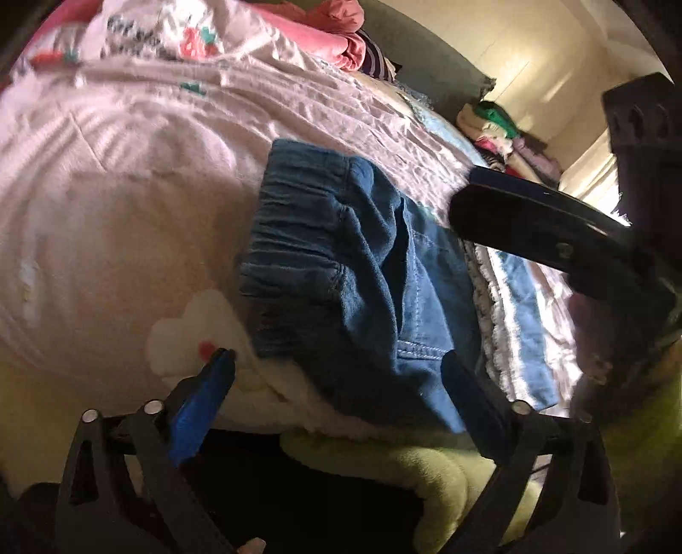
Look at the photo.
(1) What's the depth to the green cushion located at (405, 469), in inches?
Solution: 3.9
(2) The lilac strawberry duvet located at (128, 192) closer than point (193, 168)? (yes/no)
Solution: yes
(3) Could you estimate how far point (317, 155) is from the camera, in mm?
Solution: 109
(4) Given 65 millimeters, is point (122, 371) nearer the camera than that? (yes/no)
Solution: no
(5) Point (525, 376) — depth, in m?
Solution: 0.197
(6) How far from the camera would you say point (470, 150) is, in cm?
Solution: 113.7
